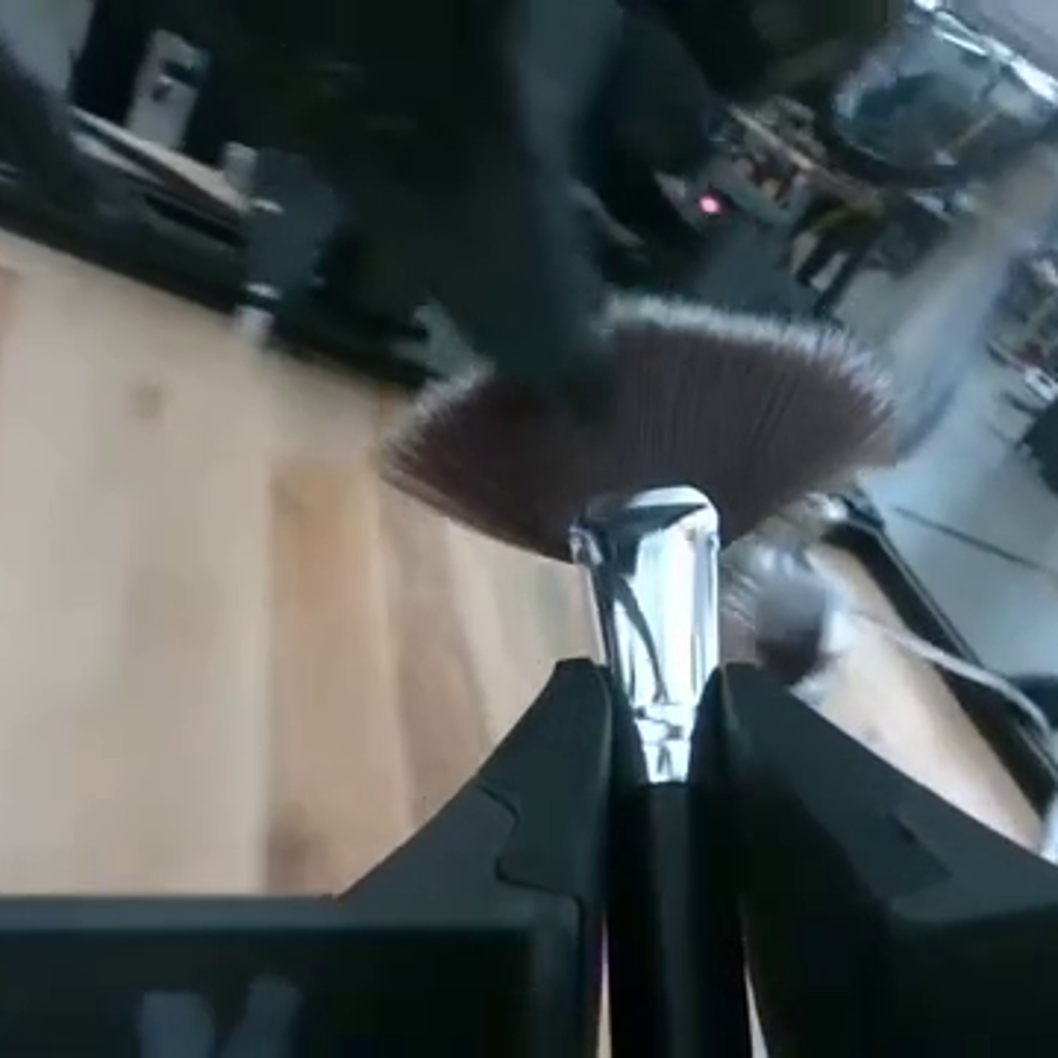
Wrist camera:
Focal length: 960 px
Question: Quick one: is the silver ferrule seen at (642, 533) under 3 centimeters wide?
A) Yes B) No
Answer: A

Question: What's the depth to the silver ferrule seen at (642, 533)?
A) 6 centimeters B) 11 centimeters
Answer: B

